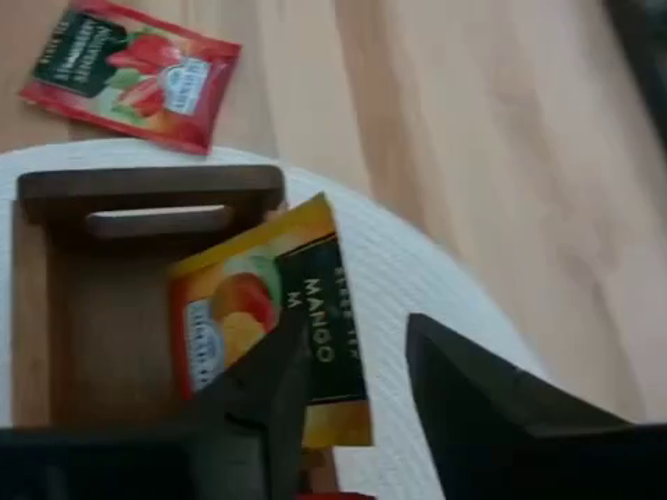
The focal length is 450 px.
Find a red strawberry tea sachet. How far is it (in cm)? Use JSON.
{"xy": [132, 74], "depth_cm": 19.4}
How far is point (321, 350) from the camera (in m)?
0.117
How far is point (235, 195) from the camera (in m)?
0.128
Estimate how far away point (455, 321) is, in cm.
20.4
